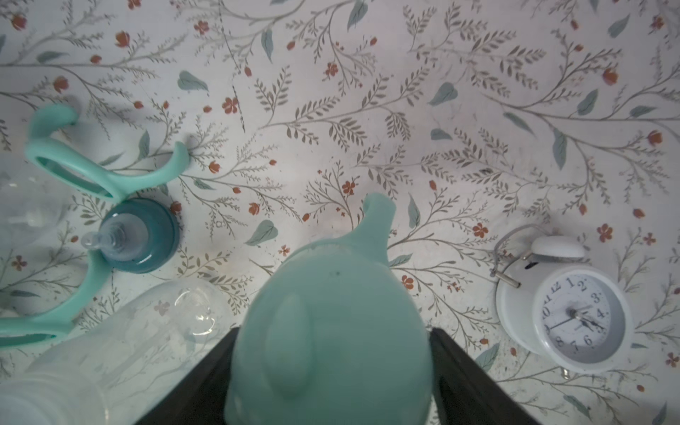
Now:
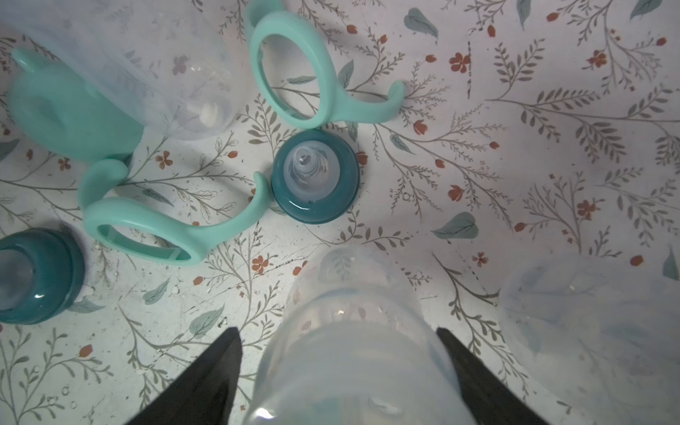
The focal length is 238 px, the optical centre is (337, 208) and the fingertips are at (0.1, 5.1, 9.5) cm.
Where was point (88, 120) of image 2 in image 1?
out of view
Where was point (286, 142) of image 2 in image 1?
[103, 220]
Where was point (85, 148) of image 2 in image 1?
out of view
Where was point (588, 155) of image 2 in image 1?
[341, 147]
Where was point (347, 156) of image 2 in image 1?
[154, 214]
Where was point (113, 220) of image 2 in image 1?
out of view
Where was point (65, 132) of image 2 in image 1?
out of view
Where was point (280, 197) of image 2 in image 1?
[112, 263]
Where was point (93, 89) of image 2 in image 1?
out of view
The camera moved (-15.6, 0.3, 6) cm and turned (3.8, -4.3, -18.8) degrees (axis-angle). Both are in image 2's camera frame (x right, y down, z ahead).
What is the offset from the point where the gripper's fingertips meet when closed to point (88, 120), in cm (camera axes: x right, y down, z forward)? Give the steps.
In image 1: out of view, so can't triangulate
Estimated depth ≈ 16.6 cm
Right of the camera ≈ -17.5 cm
Down from the camera ≈ -5.7 cm
Offset = (right, down, depth) - fingertips = (-17.5, -5.7, 16.6) - (0.1, 5.1, 9.5) = (-17.6, -10.8, 7.1) cm
Is that point where the fingertips would close? no
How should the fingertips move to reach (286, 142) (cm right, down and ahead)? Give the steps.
In image 1: (103, 220)
Lens distortion: small
Corrected for the turn = (103, 220) rotated by (-3.8, 4.3, 18.8) degrees = (142, 166)
Parallax in x = 142 - 286 = -144 px
Pixels from centre = 142 - 337 = -195 px
Depth = (focal length * move right - pixels from centre * move ahead) / parallax = (238 * (-15.6) - (-195) * 6) / (-144) = (-3712.8 - (-1170)) / (-144) = -2542.8 / (-144) = 17.7 cm
Right of the camera ≈ -3.8 cm
Down from the camera ≈ -4.5 cm
Offset = (right, down, depth) - fingertips = (-3.8, -4.5, 17.7) - (0.1, 5.1, 9.5) = (-3.9, -9.6, 8.2) cm
Is that point where the fingertips would close? no
